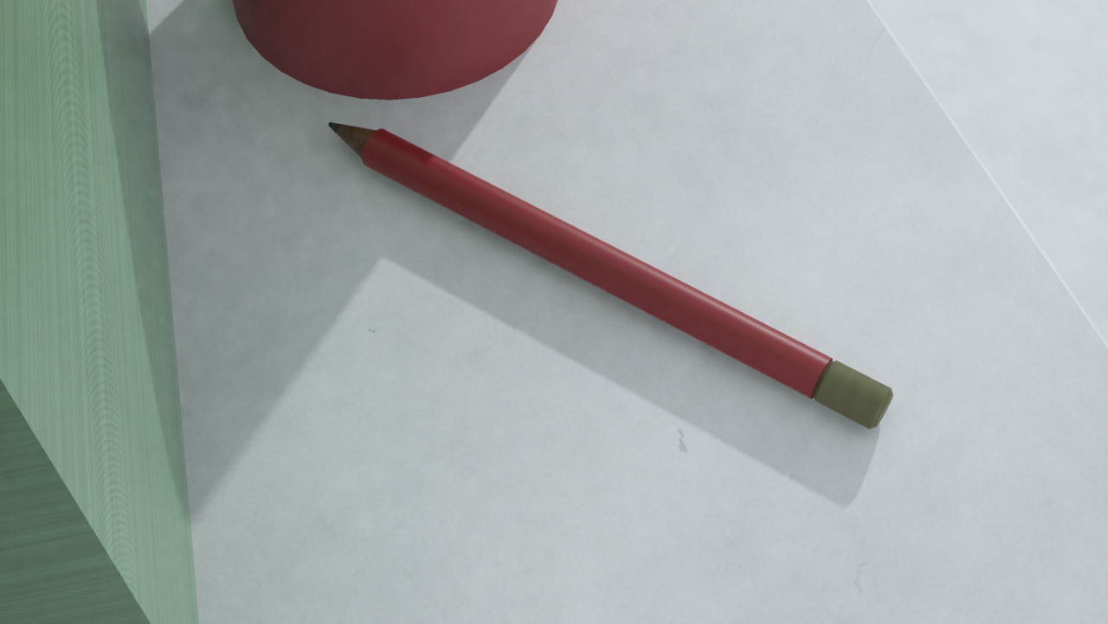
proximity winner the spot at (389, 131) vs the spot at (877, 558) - The spot at (877, 558)
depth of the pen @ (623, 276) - 12.3 inches
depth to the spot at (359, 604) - 11.0 inches
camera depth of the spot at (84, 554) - 8.2 inches
